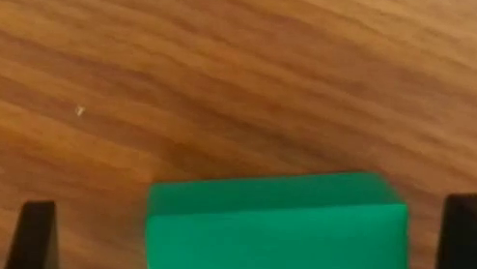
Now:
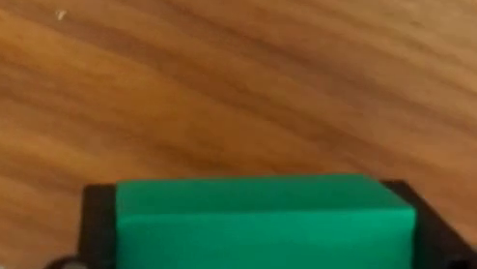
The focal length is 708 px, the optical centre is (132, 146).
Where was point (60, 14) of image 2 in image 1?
[79, 111]
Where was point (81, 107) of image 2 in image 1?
[100, 199]
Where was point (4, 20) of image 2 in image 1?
[24, 117]
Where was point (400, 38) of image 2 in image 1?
[412, 131]
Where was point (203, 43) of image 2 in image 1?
[218, 137]
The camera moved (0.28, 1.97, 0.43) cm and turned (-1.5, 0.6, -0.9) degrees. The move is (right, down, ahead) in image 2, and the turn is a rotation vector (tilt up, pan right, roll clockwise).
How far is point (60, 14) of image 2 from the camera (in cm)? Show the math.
Match in image 1: (79, 111)
Lens distortion: small
With the camera's turn undone = (79, 111) rotated by (1.5, -0.6, 0.9) degrees = (72, 91)
Parallax in y = 91 - 14 = 77 px
Pixels from centre = 91 - 146 = -55 px
Depth = (focal length * move down - pixels from centre * move ahead) / parallax = (708 * 1.97 - (-55) * 0.43) / 77 = (1394.76 - (-23.65)) / 77 = 1418.41 / 77 = 18.4 cm
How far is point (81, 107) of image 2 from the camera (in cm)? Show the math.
Match in image 1: (100, 199)
Lens distortion: small
With the camera's turn undone = (100, 199) rotated by (1.5, -0.6, 0.9) degrees = (92, 180)
Parallax in y = 180 - 107 = 73 px
Pixels from centre = 180 - 146 = 34 px
Depth = (focal length * move down - pixels from centre * move ahead) / parallax = (708 * 1.97 - 34 * 0.43) / 73 = (1394.76 - 14.62) / 73 = 1380.14 / 73 = 18.9 cm
